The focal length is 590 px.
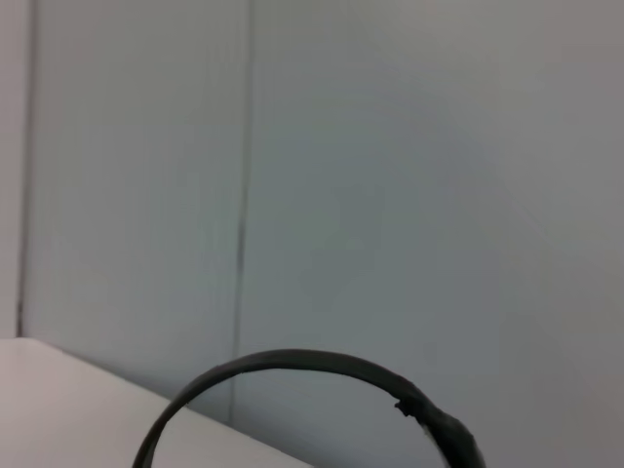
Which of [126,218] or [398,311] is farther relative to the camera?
[126,218]

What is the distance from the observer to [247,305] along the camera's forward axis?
589 mm

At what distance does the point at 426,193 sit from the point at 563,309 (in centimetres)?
13.2

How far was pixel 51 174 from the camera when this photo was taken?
2.494 ft

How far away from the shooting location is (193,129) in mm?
616

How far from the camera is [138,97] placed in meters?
0.66

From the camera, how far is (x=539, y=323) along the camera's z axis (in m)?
0.42

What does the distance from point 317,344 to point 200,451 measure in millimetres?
138

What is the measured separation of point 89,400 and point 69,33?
432mm

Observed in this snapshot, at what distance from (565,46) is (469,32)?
0.232ft

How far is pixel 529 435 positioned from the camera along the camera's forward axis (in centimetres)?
43.2

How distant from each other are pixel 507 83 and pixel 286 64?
0.21 meters

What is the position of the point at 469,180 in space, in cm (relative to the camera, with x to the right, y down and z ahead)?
(11.4, -4.1, 44.9)

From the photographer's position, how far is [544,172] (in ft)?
1.37

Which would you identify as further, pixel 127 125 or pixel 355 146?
pixel 127 125

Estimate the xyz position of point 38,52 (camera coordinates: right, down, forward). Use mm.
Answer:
(-357, -234, 759)

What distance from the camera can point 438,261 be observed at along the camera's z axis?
46.7cm

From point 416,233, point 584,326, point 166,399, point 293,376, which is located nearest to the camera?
point 584,326

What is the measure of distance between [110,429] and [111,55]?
409mm

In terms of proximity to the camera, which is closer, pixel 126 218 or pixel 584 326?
pixel 584 326

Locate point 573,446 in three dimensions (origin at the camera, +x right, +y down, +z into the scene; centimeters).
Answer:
(17.7, 14.7, 41.4)

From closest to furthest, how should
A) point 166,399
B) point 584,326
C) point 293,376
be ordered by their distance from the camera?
1. point 584,326
2. point 293,376
3. point 166,399

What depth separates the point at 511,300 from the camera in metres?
0.43
